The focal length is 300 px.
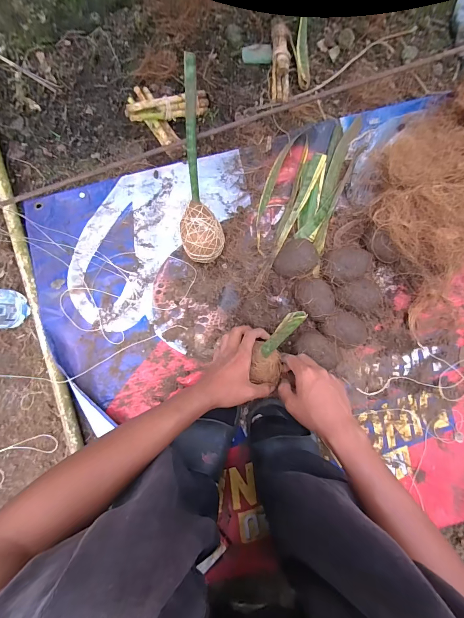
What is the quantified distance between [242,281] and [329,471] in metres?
0.321

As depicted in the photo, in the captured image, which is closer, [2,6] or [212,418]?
[212,418]

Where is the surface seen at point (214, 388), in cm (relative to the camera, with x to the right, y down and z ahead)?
(-2.3, 10.4, 40.1)

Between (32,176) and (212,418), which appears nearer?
(212,418)

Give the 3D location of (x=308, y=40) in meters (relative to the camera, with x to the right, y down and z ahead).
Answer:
(0.146, -0.511, 0.578)

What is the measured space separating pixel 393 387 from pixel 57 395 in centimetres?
58.0

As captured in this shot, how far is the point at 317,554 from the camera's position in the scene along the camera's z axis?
279mm

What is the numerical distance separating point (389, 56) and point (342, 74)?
0.097 m

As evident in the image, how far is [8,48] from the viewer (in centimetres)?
58.6

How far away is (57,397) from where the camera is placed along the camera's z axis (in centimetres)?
50.9

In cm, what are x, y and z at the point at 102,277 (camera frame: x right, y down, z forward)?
(-23.4, -5.7, 55.0)

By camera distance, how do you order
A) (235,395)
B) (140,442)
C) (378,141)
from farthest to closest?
(378,141) > (235,395) > (140,442)

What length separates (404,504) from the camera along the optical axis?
1.077 ft

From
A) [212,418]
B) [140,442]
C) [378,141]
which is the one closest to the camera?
[140,442]

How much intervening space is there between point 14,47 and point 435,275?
2.870ft

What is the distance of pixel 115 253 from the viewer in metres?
0.554

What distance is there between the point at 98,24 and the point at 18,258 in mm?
472

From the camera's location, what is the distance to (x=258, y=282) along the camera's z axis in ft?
1.778

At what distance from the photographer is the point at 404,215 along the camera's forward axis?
459 mm

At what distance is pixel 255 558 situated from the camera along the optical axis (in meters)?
0.511

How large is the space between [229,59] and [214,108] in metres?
0.100

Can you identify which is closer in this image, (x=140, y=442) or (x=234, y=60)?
(x=140, y=442)

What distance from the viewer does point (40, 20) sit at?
1.875ft
